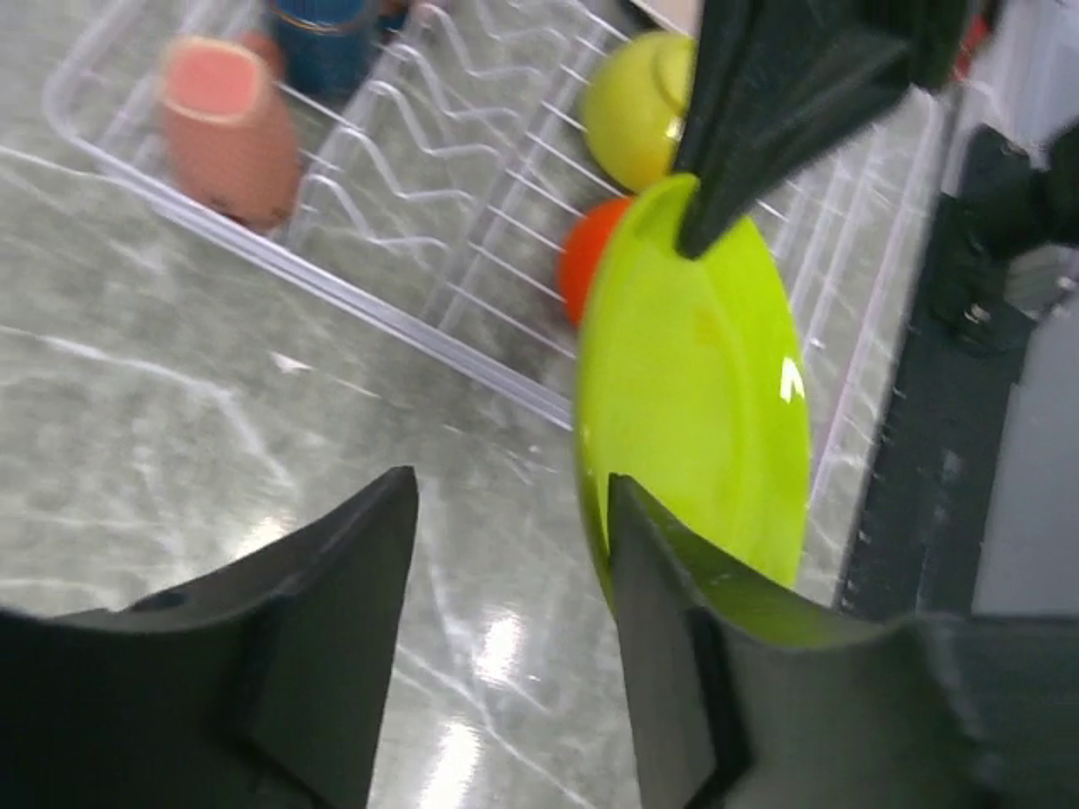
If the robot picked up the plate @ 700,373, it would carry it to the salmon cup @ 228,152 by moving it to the left in the frame.
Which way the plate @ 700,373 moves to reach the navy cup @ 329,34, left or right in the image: left.
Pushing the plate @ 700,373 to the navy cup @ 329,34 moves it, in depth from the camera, farther
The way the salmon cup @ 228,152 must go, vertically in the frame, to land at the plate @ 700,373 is down.
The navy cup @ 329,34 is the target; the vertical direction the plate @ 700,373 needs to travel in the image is up.
